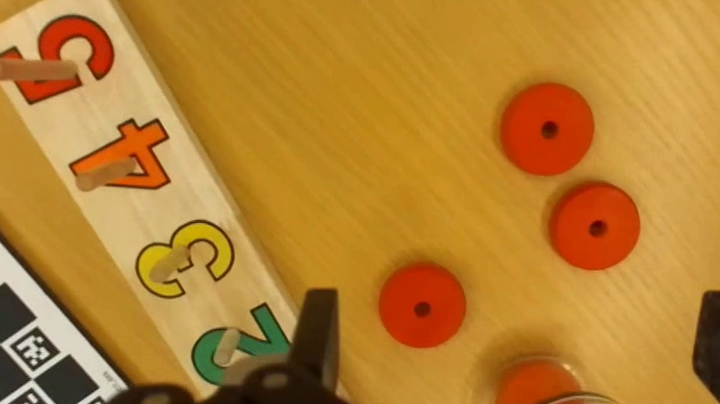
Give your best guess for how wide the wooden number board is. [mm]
55 mm.
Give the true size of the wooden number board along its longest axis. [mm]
161 mm.
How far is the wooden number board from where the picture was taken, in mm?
267 mm.
